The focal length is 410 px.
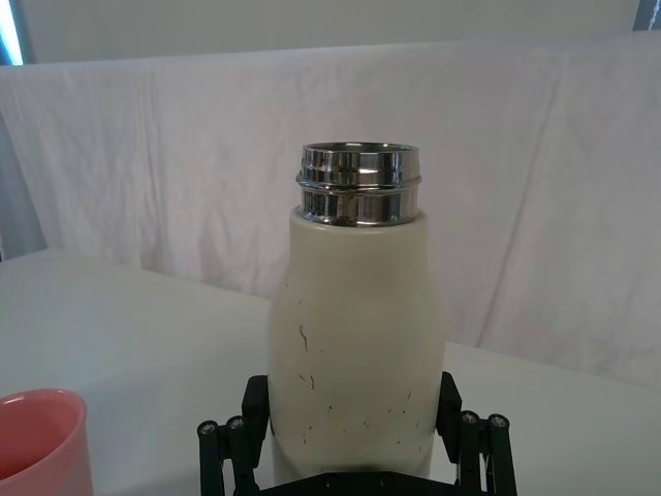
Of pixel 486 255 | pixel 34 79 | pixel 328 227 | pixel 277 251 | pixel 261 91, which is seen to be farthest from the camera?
pixel 34 79

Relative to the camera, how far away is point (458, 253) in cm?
46.4

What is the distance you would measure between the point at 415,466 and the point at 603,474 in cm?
21.4

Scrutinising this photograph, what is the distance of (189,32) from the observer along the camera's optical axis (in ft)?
2.79

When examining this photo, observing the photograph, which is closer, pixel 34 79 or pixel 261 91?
pixel 261 91

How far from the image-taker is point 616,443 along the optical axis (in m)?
0.30

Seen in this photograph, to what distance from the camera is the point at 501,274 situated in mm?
449

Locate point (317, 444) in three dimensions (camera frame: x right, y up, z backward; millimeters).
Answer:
(-6, -67, -142)

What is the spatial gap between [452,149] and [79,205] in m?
0.67

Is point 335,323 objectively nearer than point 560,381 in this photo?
Yes

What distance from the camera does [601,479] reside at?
0.892 feet

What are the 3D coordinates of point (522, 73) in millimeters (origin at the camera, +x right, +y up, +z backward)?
(181, 175, -390)

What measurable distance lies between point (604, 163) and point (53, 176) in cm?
86.0

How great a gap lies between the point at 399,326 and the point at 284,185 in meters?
0.44

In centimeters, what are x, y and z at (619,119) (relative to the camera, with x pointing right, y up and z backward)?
(26.0, 12.4, -36.8)

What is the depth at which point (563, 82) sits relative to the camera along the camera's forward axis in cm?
37.7

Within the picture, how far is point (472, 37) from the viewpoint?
62.2cm

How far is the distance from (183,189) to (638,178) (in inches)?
22.63

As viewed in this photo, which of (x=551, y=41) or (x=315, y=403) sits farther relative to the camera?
(x=551, y=41)

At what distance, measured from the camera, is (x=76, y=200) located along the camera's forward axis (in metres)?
0.74

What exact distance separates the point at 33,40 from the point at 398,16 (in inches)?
39.05

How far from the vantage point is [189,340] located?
0.43m

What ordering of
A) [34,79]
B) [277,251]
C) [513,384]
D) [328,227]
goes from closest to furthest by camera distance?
[328,227], [513,384], [277,251], [34,79]
